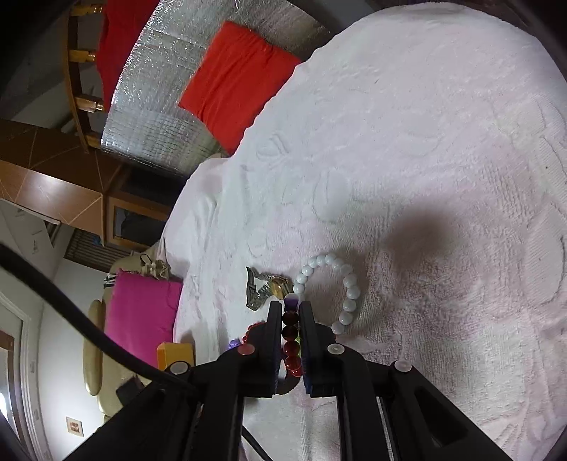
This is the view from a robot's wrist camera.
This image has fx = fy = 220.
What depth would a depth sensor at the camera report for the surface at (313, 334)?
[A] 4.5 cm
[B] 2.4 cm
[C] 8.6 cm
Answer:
[C] 8.6 cm
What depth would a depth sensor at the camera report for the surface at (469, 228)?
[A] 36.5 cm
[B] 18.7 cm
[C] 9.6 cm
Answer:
[C] 9.6 cm
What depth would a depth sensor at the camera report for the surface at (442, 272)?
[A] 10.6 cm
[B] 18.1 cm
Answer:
[A] 10.6 cm
